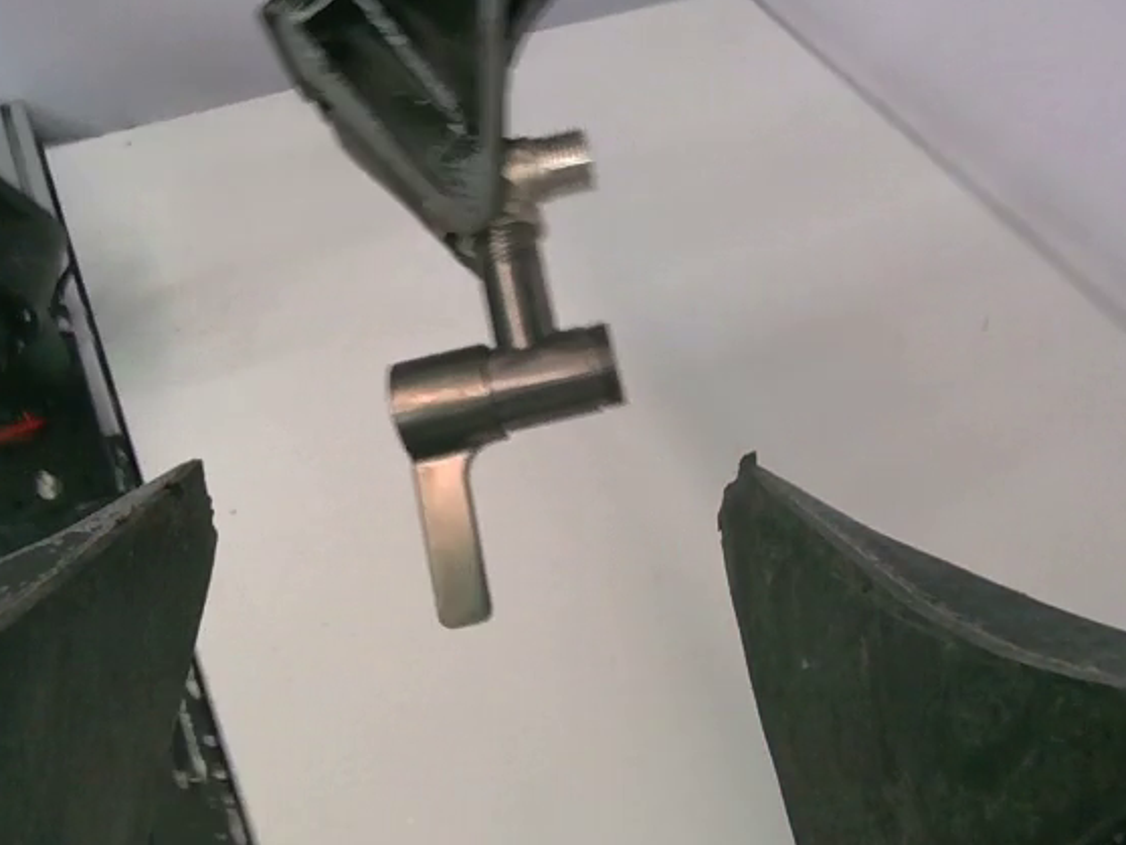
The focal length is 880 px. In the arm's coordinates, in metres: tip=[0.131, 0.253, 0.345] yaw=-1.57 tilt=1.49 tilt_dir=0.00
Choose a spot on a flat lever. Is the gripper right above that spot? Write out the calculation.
Flat lever: pixel (457, 546)
Where the gripper would land: (450, 803)
Gap right in the picture: about -0.001 m
Gap up in the picture: about 0.030 m
Picture right, in the arm's axes = (cos(yaw), sin(yaw)) = (cos(-1.57), sin(-1.57)) = (0.001, -1.000)
Picture up, in the arm's axes = (-sin(yaw), cos(yaw)) = (1.000, 0.001)
Move = gap right * picture right + gap up * picture up = -0.001 * (0.001, -1.000) + 0.030 * (1.000, 0.001) = (0.030, 0.001) m
Goal = tip + move = (0.131, 0.253) + (0.030, 0.001) = (0.161, 0.254) m
Distance to move = sqrt(0.030^2 + 0.001^2) = 0.030 m
Lined up (within 0.02 m)? 0.030 >= 0.02, so no
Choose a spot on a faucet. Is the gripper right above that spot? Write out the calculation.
Faucet: pixel (504, 389)
Where the gripper would land: (450, 803)
Gap right in the picture: about 0.011 m
Gap up in the picture: about 0.064 m
Picture right, in the arm's axes = (cos(yaw), sin(yaw)) = (cos(-1.57), sin(-1.57)) = (0.001, -1.000)
Picture up, in the arm's axes = (-sin(yaw), cos(yaw)) = (1.000, 0.001)
Move = gap right * picture right + gap up * picture up = 0.011 * (0.001, -1.000) + 0.064 * (1.000, 0.001) = (0.064, -0.011) m
Goal = tip + move = (0.131, 0.253) + (0.064, -0.011) = (0.195, 0.242) m
Distance to move = sqrt(0.064^2 + (-0.011)^2) = 0.065 m
Lined up (within 0.02 m)? 0.065 >= 0.02, so no
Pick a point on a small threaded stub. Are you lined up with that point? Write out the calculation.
Small threaded stub: pixel (548, 164)
Where the gripper would land: (450, 803)
Gap right in the picture: about 0.024 m
Gap up in the picture: about 0.127 m
Picture right, in the arm's axes = (cos(yaw), sin(yaw)) = (cos(-1.57), sin(-1.57)) = (0.001, -1.000)
Picture up, in the arm's axes = (-sin(yaw), cos(yaw)) = (1.000, 0.001)
Move = gap right * picture right + gap up * picture up = 0.024 * (0.001, -1.000) + 0.127 * (1.000, 0.001) = (0.127, -0.024) m
Goal = tip + move = (0.131, 0.253) + (0.127, -0.024) = (0.258, 0.229) m
Distance to move = sqrt(0.127^2 + (-0.024)^2) = 0.129 m
Lined up (within 0.02 m)? 0.129 >= 0.02, so no
